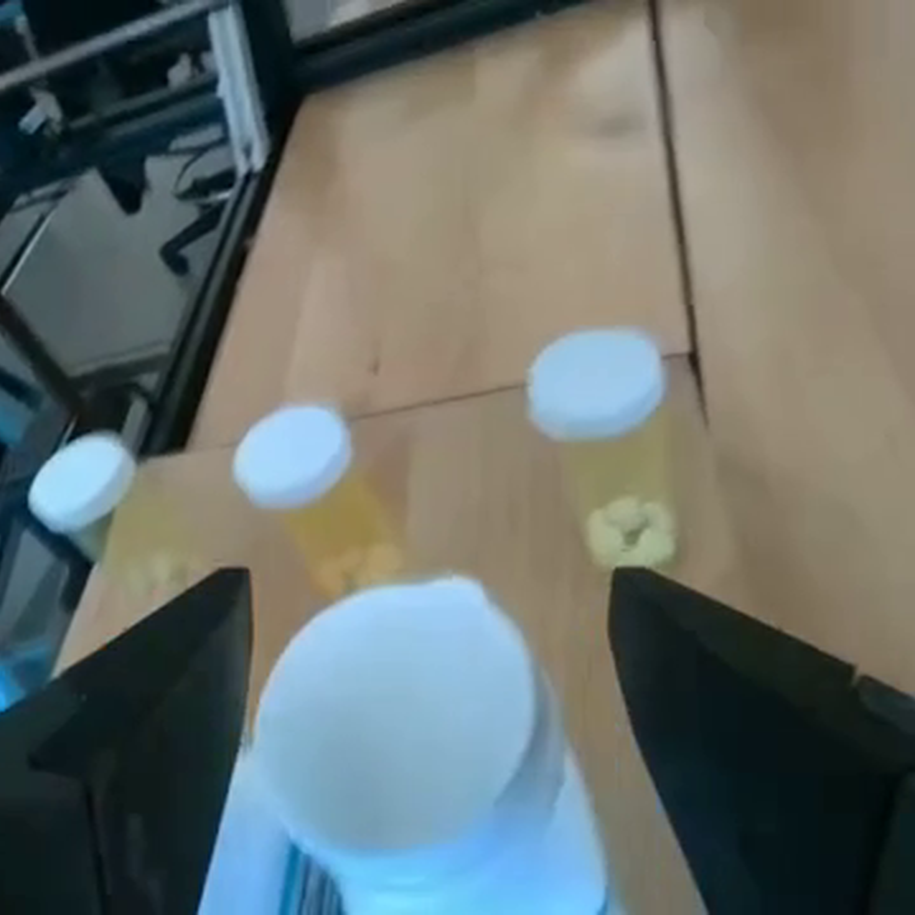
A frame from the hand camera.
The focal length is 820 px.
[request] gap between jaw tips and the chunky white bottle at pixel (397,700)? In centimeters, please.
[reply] That's about 1.6 centimeters.
